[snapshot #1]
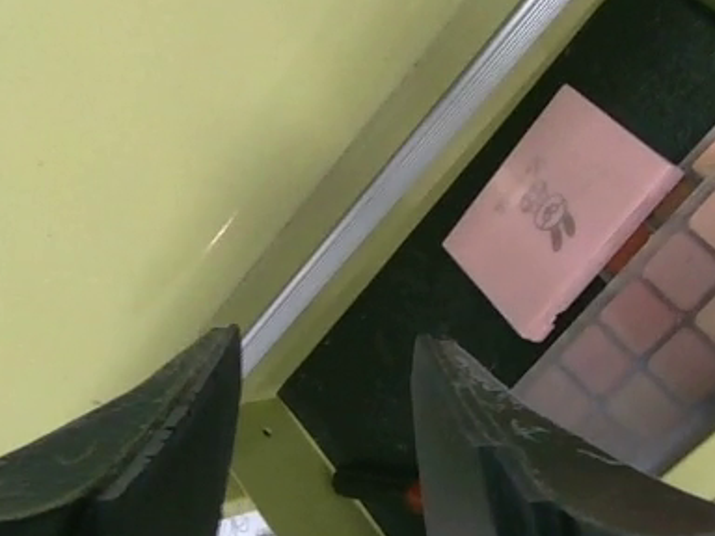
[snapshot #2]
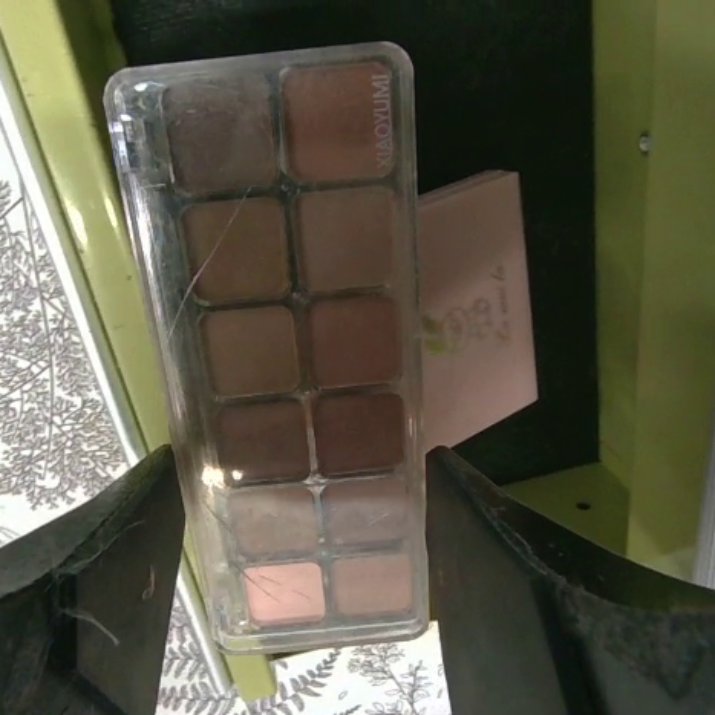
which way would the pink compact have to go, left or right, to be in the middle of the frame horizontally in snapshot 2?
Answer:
left
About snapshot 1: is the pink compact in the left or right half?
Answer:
right
